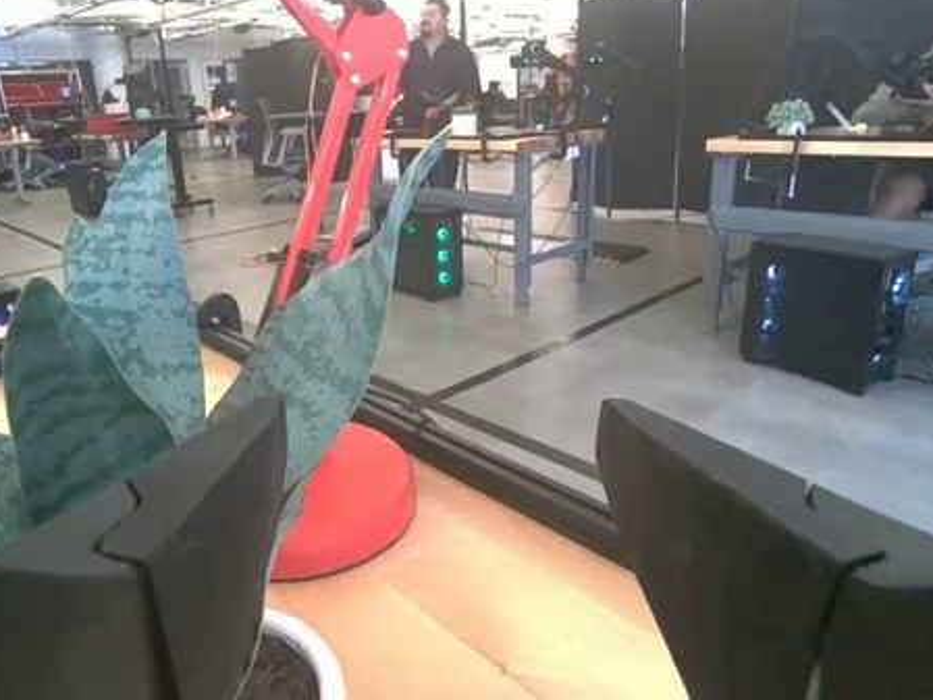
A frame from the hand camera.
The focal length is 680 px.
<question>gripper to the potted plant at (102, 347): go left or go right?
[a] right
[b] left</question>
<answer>b</answer>
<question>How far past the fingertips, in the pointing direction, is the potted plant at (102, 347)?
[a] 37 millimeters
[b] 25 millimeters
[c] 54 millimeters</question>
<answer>a</answer>
